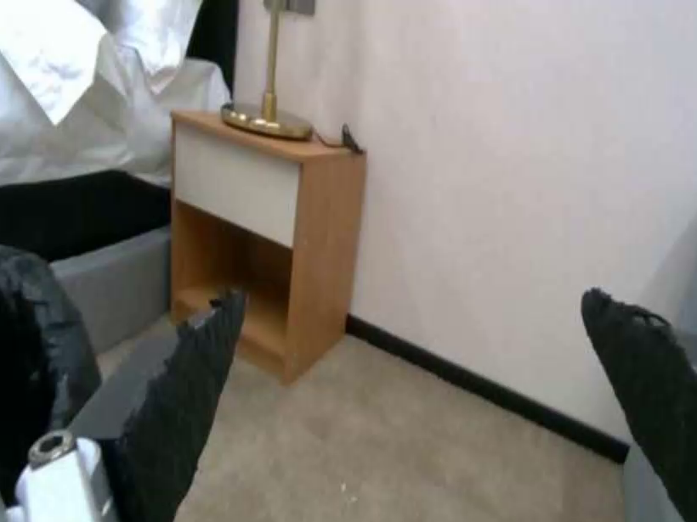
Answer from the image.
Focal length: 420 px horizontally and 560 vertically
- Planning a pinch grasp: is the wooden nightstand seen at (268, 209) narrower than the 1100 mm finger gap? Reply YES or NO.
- YES
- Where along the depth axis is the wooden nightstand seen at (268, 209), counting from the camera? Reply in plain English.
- The wooden nightstand seen at (268, 209) has a depth from the camera of 96.2 cm.
